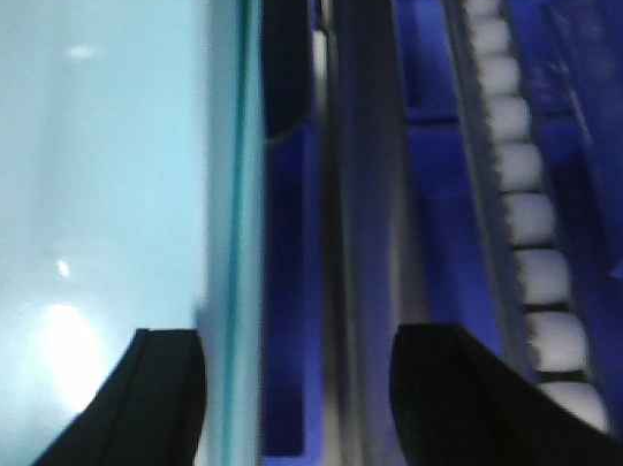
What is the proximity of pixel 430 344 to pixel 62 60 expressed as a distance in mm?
188

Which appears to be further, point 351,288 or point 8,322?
point 351,288

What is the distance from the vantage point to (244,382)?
0.550 ft

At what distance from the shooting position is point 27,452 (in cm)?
20.7

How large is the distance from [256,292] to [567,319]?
203 millimetres

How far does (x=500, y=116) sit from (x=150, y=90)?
24.4 centimetres

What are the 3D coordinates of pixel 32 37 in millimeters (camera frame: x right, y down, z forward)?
(-114, -80, 228)

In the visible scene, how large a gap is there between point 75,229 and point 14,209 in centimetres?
2.8

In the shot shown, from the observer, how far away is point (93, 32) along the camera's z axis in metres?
0.223

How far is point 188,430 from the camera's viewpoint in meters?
0.088

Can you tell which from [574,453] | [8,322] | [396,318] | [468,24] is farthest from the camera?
[468,24]

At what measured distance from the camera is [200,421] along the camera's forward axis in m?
0.107

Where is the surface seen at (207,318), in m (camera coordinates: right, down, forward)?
(-0.024, 0.020, 0.134)

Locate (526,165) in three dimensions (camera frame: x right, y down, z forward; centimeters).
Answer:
(13.3, -4.2, 35.7)

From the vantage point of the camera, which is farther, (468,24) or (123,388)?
(468,24)

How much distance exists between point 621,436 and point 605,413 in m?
0.011

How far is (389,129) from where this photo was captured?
33.2cm

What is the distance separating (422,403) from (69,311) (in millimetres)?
145

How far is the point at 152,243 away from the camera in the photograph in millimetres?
198

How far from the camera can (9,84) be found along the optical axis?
22.4 centimetres

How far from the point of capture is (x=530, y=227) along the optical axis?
1.110 ft

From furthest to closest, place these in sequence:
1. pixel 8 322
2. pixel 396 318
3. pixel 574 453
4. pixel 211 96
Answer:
pixel 396 318
pixel 8 322
pixel 211 96
pixel 574 453

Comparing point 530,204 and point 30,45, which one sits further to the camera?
point 530,204
